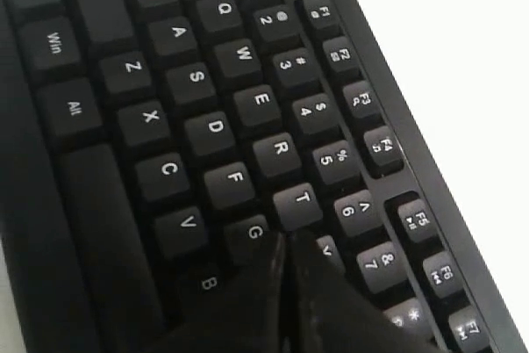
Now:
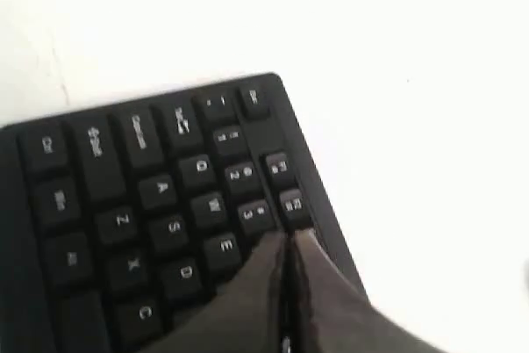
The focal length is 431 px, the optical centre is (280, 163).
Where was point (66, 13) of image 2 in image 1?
out of view
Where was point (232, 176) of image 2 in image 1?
[263, 20]
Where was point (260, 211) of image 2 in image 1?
[301, 61]
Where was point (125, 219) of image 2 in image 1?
[137, 67]
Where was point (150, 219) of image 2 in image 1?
[167, 68]
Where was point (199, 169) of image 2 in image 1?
[222, 11]
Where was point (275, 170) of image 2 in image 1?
[316, 15]
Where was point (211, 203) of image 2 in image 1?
[240, 51]
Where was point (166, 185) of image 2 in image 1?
[183, 29]
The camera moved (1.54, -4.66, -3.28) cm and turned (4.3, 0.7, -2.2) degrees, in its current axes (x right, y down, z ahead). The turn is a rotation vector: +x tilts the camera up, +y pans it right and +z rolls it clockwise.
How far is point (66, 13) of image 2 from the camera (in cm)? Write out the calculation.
In image 1: out of view, so can't triangulate
Depth by eye ≈ 22.8 cm
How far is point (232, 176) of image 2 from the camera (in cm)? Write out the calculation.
In image 1: (263, 20)
Lens distortion: small
Corrected for the turn = (263, 20) rotated by (-4.3, -0.7, 2.2) degrees = (263, 54)
Disparity in y = 54 - 176 = -122 px
Pixels from centre = 54 - 163 = -109 px
Depth = (focal length * move down - pixels from centre * move ahead) / disparity = (431 * (-4.66) - (-109) * (-3.28)) / (-122) = (-2008.46 - 357.52) / (-122) = -2365.98 / (-122) = 19.4 cm
